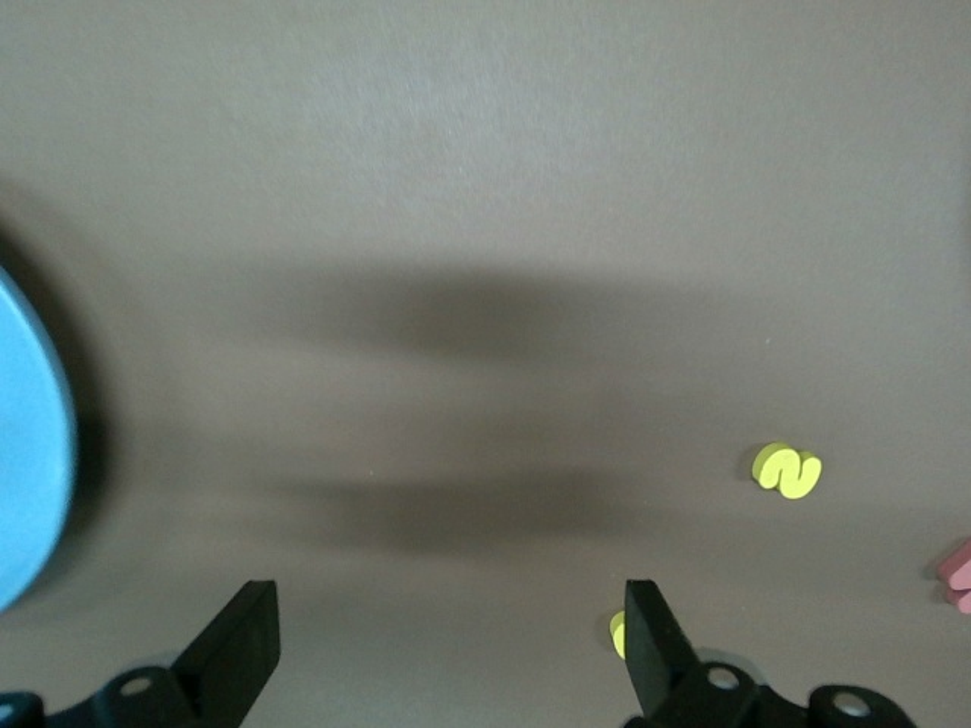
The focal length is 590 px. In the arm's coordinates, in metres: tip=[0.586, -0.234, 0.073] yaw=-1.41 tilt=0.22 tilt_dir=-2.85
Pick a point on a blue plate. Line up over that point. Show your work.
Blue plate: pixel (38, 431)
Spot straight below the gripper: (458, 467)
Offset right in the picture ≈ -0.155 m
Offset up in the picture ≈ 0.025 m
Picture right, in the arm's axes = (cos(yaw), sin(yaw)) = (cos(-1.41), sin(-1.41)) = (0.160, -0.987)
Picture up, in the arm's axes = (-sin(yaw), cos(yaw)) = (0.987, 0.160)
Move = offset right × picture right + offset up × picture up = -0.155 × (0.160, -0.987) + 0.025 × (0.987, 0.160) = (0.000, 0.157) m
New position = tip + move = (0.586, -0.234) + (0.000, 0.157) = (0.586, -0.077) m
Distance to move = √(0.000² + 0.157²) = 0.157 m
Already lined up (within 0.02 m)? 0.157 ≥ 0.02, so no
